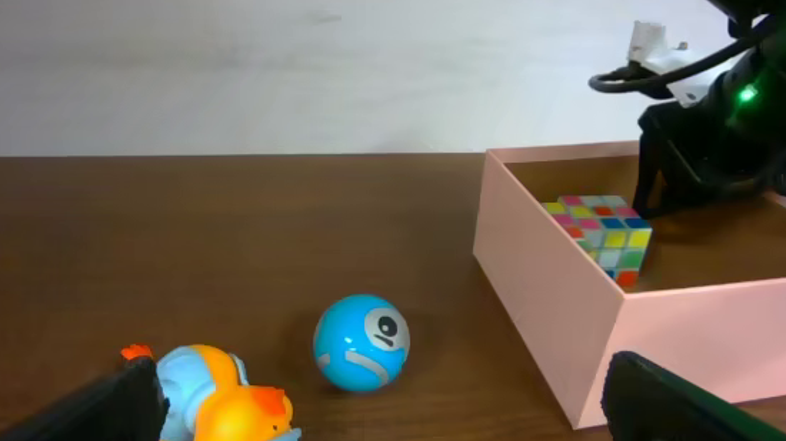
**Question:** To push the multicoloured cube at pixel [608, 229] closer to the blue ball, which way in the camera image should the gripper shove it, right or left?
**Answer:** left

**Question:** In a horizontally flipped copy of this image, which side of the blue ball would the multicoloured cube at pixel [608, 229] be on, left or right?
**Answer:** left

